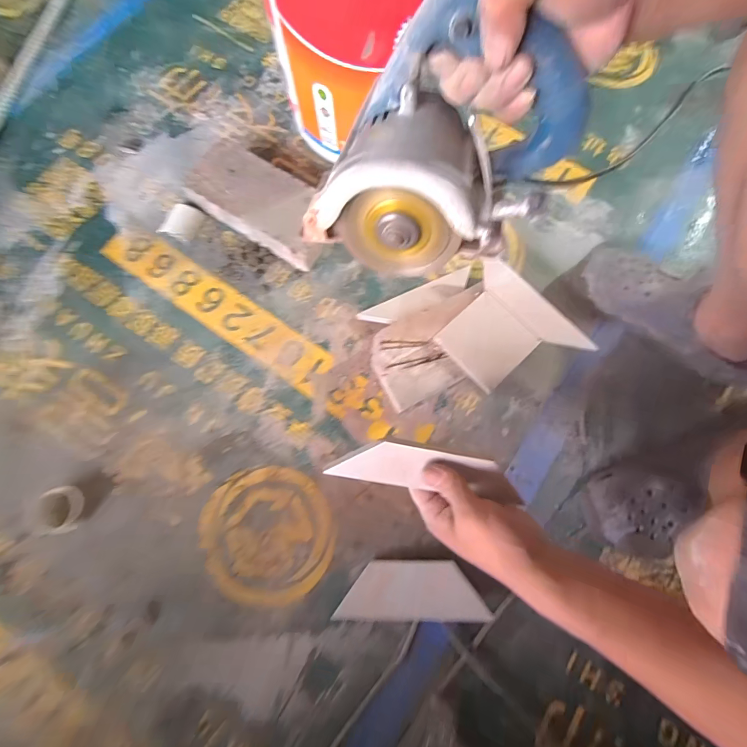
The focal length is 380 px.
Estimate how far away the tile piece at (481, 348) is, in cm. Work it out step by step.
Edge pixels: (458, 314), (514, 370)
Actual size ~ 10.1 cm
Size in pixels = sqrt((514 - 458)**2 + (370 - 314)**2) = 79 px
Distance from the camera = focal length * actual size / size in pixels = 380 * 10.1 / 79 = 48.6 cm
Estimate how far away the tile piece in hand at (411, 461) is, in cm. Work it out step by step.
Edge pixels: (323, 473), (498, 468)
Actual size ~ 15.5 cm
Size in pixels = sqrt((498 - 323)**2 + (473 - 468)**2) = 175 px
Distance from the camera = focal length * actual size / size in pixels = 380 * 15.5 / 175 = 33.7 cm
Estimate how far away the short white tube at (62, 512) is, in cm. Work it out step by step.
Edge pixels: (34, 509), (83, 509)
Actual size ~ 6.0 cm
Size in pixels = 83 - 34 = 49 px
Distance from the camera = focal length * actual size / size in pixels = 380 * 6.0 / 49 = 46.5 cm
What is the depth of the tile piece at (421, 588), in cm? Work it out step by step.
Edge pixels: (332, 614), (492, 616)
Actual size ~ 18.8 cm
Size in pixels = sqrt((492 - 332)**2 + (616 - 614)**2) = 160 px
Distance from the camera = focal length * actual size / size in pixels = 380 * 18.8 / 160 = 44.6 cm
